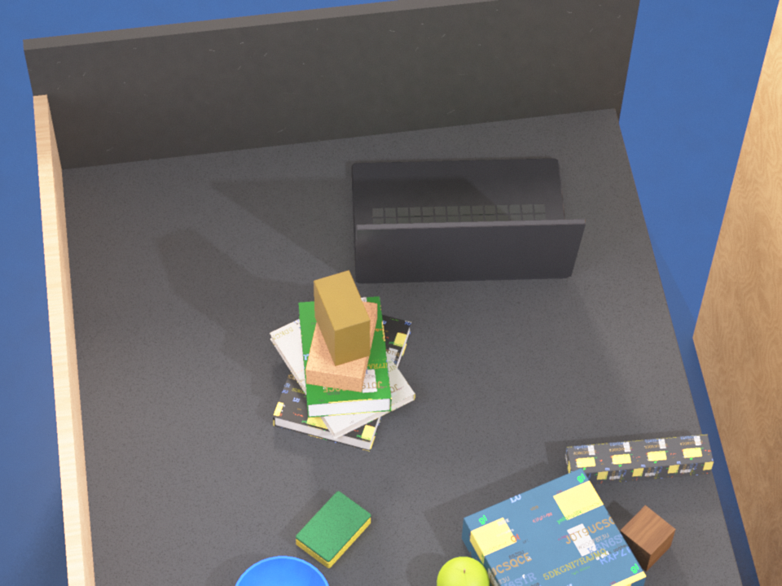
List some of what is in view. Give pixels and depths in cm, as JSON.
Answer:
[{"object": "laptop", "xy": [462, 203], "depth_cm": 317.2}, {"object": "box", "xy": [641, 459], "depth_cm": 290.3}]

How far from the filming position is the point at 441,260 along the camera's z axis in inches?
119.23

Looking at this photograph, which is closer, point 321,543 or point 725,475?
point 321,543

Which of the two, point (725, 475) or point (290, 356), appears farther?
point (725, 475)

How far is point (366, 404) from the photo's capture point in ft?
9.56

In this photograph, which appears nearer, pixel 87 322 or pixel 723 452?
pixel 87 322

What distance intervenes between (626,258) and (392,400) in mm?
452

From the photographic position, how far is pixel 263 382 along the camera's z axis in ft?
9.86

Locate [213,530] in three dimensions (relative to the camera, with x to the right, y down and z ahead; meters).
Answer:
(-0.245, 0.329, 2.874)

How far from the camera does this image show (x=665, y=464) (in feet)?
9.51

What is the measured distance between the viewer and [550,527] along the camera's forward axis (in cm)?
281.4

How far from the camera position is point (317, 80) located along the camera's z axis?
312.4 centimetres

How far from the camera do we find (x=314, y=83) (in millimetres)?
3128

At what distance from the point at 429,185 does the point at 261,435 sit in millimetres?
498

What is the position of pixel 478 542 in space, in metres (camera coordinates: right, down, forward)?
(0.118, 0.337, 2.801)

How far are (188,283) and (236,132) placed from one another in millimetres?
262

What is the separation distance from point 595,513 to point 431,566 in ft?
0.77

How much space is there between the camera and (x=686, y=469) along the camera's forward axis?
9.557ft
